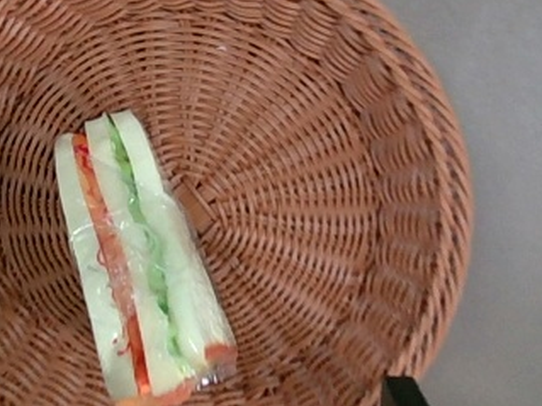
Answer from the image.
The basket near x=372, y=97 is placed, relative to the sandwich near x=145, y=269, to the right in this shot.
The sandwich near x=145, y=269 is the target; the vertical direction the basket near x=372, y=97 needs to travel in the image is down.
